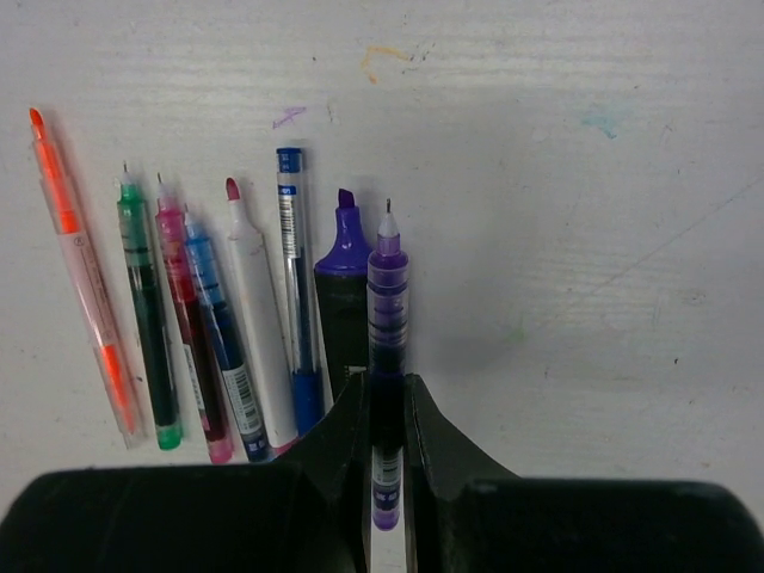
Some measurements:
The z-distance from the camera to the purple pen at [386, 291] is 11.8 centimetres.
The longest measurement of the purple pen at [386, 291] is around 11.3 centimetres.
